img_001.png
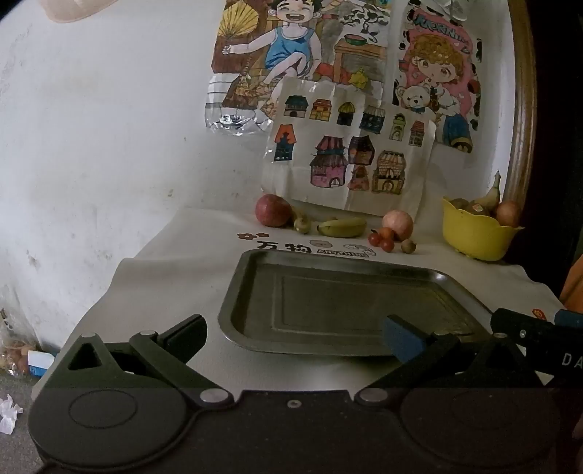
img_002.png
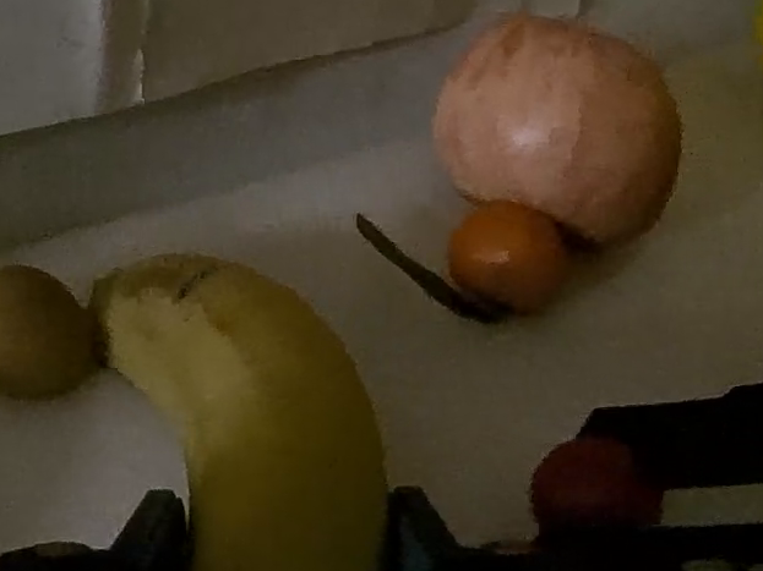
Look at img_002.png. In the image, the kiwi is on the left.
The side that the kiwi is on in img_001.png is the right.
